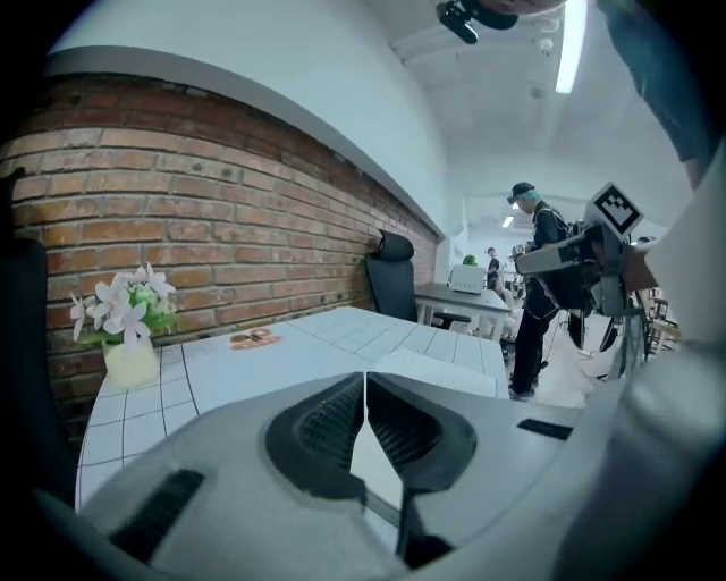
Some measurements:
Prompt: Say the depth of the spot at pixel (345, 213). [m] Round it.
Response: Approximately 0.78 m.

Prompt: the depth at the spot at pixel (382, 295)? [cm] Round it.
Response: I'd estimate 88 cm.

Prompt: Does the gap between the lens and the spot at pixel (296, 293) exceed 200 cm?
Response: Nope.

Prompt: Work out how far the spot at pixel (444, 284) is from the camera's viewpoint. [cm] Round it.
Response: The spot at pixel (444, 284) sits about 201 cm away.

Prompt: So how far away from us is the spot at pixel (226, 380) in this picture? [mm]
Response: 225 mm, roughly.

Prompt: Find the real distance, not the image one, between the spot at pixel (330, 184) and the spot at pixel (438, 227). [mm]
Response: I'd say 1571 mm.

